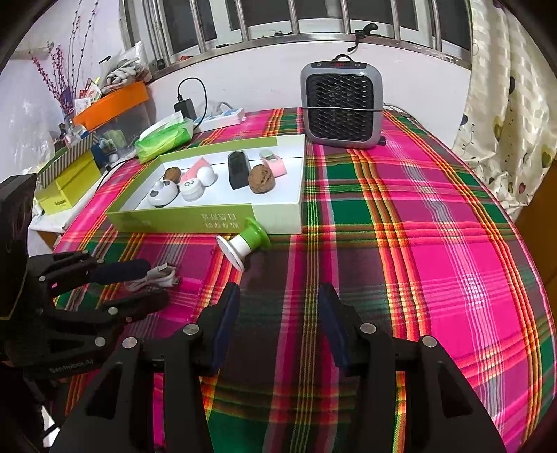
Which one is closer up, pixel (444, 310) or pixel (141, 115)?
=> pixel (444, 310)
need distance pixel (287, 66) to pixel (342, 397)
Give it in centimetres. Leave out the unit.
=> 65.5
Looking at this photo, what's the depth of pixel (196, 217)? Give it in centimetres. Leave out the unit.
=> 18.6
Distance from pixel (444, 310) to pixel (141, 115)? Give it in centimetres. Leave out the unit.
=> 84.4
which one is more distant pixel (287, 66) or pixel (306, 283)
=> pixel (287, 66)
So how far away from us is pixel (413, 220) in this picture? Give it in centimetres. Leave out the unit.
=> 17.9
